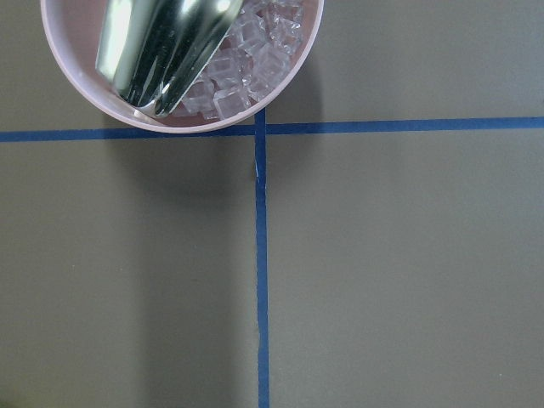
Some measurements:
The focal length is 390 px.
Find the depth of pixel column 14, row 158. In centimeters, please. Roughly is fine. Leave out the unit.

38

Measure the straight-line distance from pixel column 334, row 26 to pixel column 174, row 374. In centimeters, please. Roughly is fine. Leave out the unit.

36

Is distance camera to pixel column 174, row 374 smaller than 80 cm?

yep

